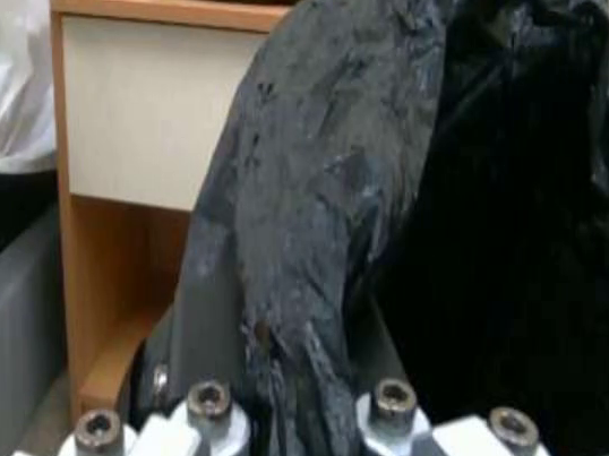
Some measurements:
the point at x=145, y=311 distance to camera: 33.7 inches
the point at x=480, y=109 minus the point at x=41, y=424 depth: -21.2 inches
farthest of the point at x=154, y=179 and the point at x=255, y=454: The point at x=154, y=179
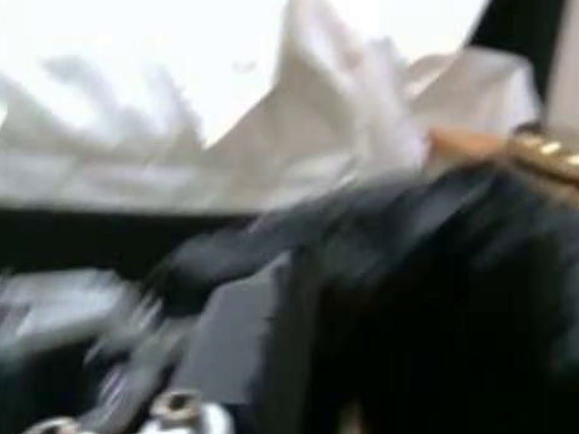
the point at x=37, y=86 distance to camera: 26.6 inches
